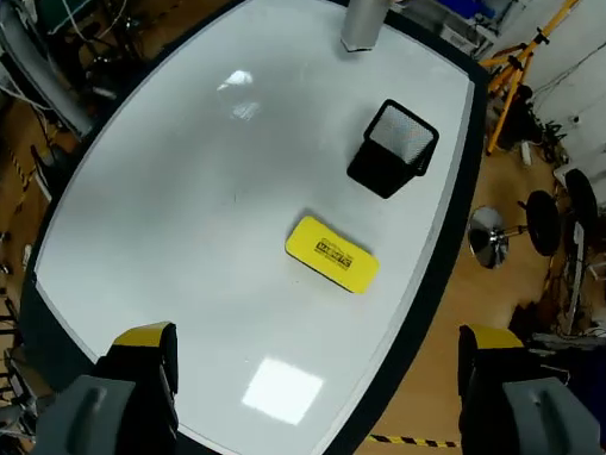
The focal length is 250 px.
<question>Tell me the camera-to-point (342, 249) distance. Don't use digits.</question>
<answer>Twenty-nine centimetres.</answer>
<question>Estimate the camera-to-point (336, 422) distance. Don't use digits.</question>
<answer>Twenty-seven centimetres.</answer>
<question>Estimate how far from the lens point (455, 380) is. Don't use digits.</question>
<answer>One hundred two centimetres.</answer>
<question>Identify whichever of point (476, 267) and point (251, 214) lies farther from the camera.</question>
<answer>Point (476, 267).</answer>
